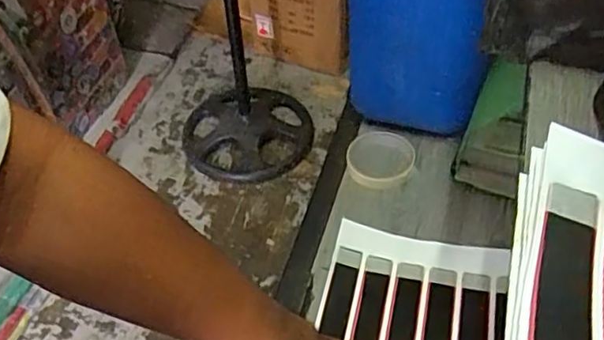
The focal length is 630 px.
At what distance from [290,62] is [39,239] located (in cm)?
194.0

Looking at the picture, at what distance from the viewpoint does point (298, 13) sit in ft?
6.94

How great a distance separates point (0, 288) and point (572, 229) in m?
1.60

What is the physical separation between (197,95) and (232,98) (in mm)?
158

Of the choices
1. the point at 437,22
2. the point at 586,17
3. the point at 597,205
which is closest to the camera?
the point at 597,205

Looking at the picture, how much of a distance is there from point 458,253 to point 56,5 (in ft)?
4.86

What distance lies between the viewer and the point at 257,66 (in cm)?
229.4

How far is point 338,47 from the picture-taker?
82.64 inches

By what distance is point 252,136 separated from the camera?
6.381 ft

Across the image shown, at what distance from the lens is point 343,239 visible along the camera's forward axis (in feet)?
2.35

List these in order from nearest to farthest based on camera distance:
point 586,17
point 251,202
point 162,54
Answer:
point 586,17
point 251,202
point 162,54

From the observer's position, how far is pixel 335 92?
2065mm

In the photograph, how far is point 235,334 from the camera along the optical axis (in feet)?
1.47

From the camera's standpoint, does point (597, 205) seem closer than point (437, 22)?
Yes

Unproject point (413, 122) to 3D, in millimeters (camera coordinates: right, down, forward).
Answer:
(152, -64, 863)

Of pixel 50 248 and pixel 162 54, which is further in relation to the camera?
pixel 162 54

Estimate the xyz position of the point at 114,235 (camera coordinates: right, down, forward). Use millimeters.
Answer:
(-114, 40, 380)

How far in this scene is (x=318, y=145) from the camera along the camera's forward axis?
1.97 m

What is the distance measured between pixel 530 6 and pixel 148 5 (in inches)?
86.63

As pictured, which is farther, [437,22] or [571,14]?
[437,22]

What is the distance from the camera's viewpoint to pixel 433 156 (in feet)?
2.70

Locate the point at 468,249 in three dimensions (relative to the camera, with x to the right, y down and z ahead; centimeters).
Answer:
(18.7, 8.9, 70.9)

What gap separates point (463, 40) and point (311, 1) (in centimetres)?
136.9
